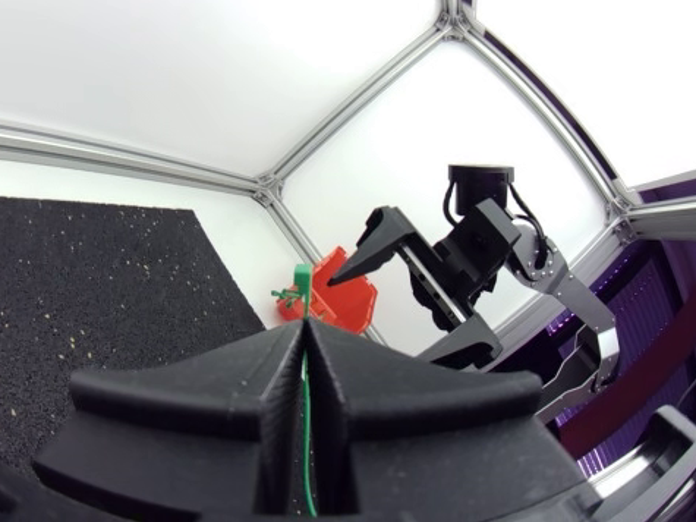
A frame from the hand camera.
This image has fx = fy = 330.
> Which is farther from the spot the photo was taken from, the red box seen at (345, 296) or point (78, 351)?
The red box seen at (345, 296).
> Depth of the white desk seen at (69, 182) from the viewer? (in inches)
13.3 in.
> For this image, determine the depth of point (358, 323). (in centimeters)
63.5 cm.
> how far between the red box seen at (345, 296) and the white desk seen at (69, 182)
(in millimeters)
616 mm.
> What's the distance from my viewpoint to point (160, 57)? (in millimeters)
366 mm.
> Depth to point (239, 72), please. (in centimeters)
51.0 cm.
